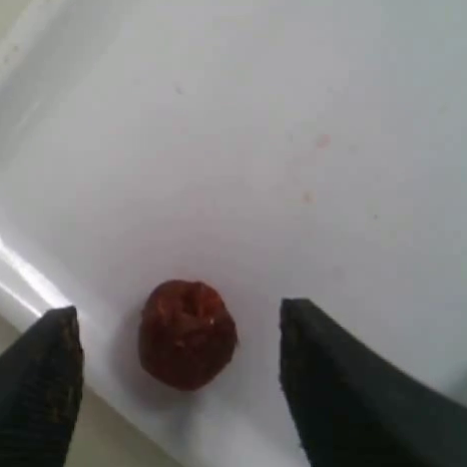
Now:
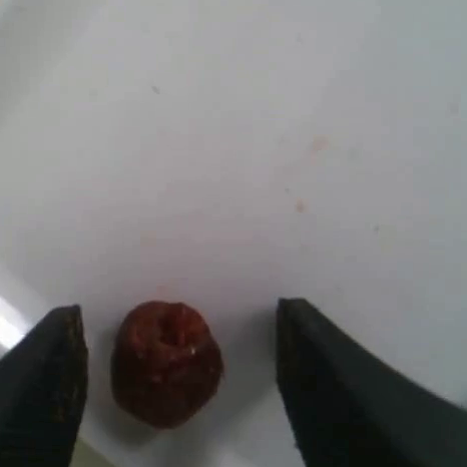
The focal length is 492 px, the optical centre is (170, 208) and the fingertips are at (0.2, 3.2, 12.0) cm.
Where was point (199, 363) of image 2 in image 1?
[217, 333]
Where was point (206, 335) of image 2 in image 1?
[223, 309]
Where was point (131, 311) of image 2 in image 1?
[156, 287]
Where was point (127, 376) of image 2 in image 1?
[153, 342]
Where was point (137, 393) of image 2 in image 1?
[162, 356]
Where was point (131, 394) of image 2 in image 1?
[157, 357]
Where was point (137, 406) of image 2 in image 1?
[161, 369]
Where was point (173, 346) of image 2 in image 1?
[194, 316]
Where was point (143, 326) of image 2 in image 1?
[167, 300]
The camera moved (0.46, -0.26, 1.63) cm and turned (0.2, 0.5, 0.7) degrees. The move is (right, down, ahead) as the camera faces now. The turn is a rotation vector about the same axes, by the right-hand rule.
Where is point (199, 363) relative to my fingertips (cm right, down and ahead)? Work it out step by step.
Match in image 1: (217, 333)
Lens distortion: small
With the camera's turn undone = (217, 333) rotated by (-0.2, -0.5, -0.7) degrees = (214, 334)
Disparity in y = 334 - 363 = -29 px
Pixels from centre = 334 - 208 = 126 px
Depth = (focal length * move down - pixels from centre * move ahead) / disparity = (492 * (-0.26) - 126 * 1.63) / (-29) = (-127.92 - 205.38) / (-29) = -333.3 / (-29) = 11.5 cm
Right of the camera = (x - centre x) * depth / focal length = (199 - 170) * 11.5 / 492 = 0.7 cm
Down from the camera = (y - centre y) * depth / focal length = (363 - 208) * 11.5 / 492 = 3.6 cm
Offset = (right, down, depth) - fingertips = (0.7, 3.6, 11.5) - (0.2, 3.2, 12.0) = (0.5, 0.4, -0.5) cm
Between the fingers? yes
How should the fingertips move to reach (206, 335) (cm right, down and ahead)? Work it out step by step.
Match in image 1: (223, 309)
Lens distortion: small
With the camera's turn undone = (223, 309) rotated by (-0.2, -0.5, -0.7) degrees = (220, 310)
Disparity in y = 310 - 335 = -25 px
Pixels from centre = 310 - 208 = 102 px
Depth = (focal length * move down - pixels from centre * move ahead) / disparity = (492 * (-0.26) - 102 * 1.63) / (-25) = (-127.92 - 166.26) / (-25) = -294.18 / (-25) = 11.8 cm
Right of the camera = (x - centre x) * depth / focal length = (206 - 170) * 11.8 / 492 = 0.9 cm
Down from the camera = (y - centre y) * depth / focal length = (335 - 208) * 11.8 / 492 = 3.0 cm
Offset = (right, down, depth) - fingertips = (0.9, 3.0, 11.8) - (0.2, 3.2, 12.0) = (0.7, -0.2, -0.2) cm
Between the fingers? yes
